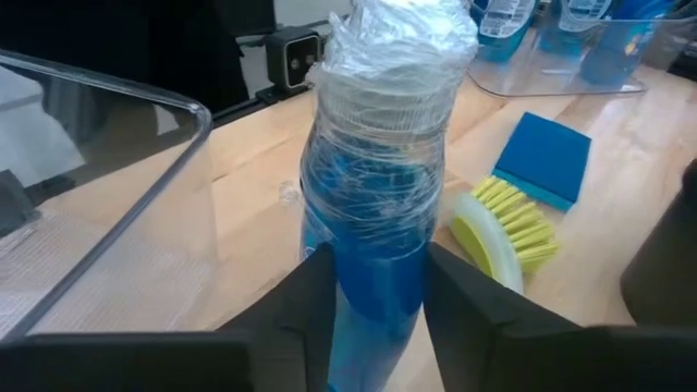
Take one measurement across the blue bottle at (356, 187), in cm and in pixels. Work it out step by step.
Actual size ≈ 4.1 cm
Edge pixels: (299, 175), (438, 205)
Size in pixels = sqrt((438 - 299)^2 + (205 - 175)^2) = 142 px
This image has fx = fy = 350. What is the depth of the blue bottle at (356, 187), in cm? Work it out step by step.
Depth = focal length * actual size / size in pixels = 350 * 4.1 / 142 = 10.1 cm
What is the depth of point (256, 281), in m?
0.203
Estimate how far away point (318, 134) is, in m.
0.097
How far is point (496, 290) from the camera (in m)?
0.073
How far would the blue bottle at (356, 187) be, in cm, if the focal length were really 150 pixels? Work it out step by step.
Depth = focal length * actual size / size in pixels = 150 * 4.1 / 142 = 4.3 cm
